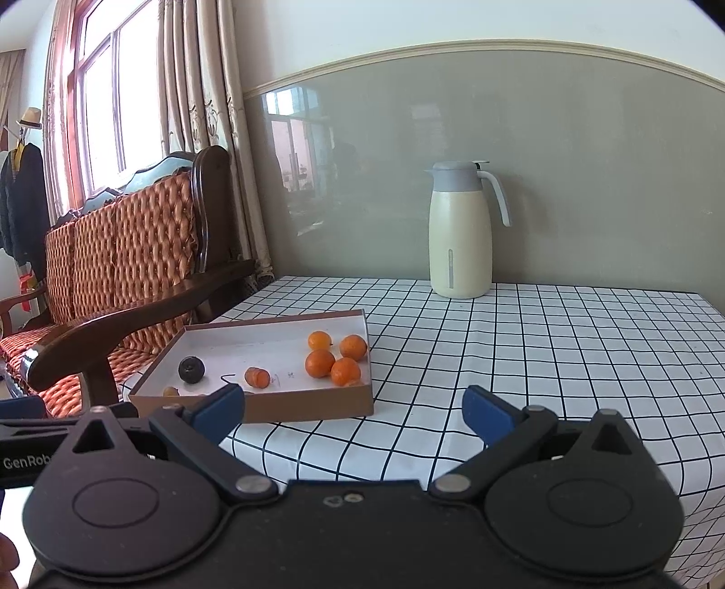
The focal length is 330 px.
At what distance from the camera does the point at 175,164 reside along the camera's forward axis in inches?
33.64

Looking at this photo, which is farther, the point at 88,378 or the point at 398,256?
the point at 398,256

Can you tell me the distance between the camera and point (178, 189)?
81.0 centimetres

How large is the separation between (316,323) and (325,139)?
1.662 feet

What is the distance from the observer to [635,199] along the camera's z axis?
54.2 centimetres

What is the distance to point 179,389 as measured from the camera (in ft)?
1.52

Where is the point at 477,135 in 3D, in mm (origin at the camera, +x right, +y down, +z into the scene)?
(273, -382, 650)

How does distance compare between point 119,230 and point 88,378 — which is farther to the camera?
point 119,230

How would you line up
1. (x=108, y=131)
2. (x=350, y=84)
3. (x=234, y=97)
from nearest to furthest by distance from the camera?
(x=350, y=84) < (x=234, y=97) < (x=108, y=131)

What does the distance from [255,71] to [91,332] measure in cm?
82.8

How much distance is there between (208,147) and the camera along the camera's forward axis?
781 millimetres

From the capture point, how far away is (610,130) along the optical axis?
1.675 ft

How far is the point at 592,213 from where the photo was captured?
605mm

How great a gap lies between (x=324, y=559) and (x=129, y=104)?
1800 millimetres

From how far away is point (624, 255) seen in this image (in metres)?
0.60

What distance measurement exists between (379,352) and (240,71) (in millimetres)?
922

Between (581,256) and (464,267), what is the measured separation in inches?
12.24

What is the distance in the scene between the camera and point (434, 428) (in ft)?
1.16

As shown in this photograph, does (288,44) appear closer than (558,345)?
No

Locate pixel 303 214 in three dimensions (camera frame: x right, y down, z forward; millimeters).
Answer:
(-140, -255, 896)

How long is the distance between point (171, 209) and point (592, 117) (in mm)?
1098

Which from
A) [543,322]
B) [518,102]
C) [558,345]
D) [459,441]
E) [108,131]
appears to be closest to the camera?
[459,441]

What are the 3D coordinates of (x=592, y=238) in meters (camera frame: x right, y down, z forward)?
(0.543, -0.158, 0.624)
